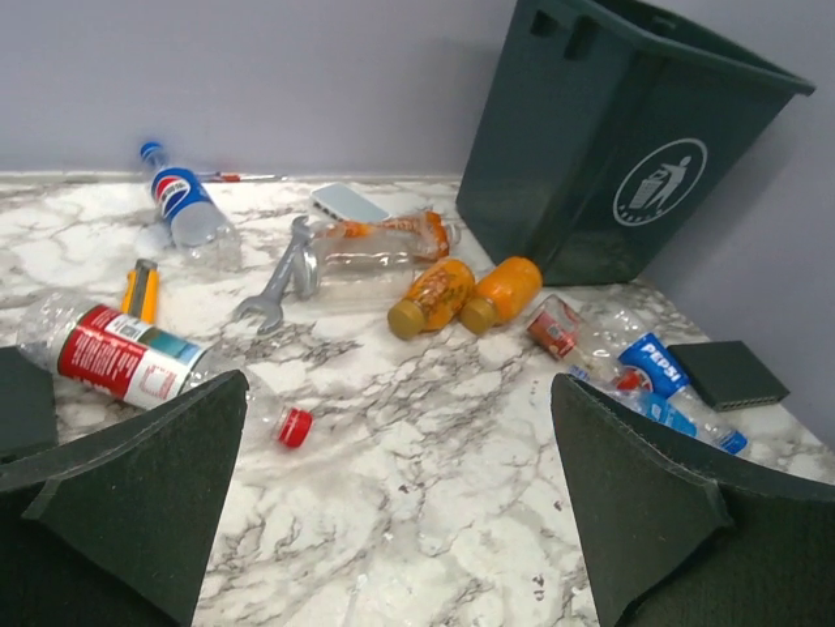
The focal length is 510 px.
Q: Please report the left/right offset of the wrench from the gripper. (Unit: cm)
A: Left 16.2 cm
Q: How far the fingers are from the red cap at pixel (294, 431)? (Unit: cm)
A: 30.0 cm
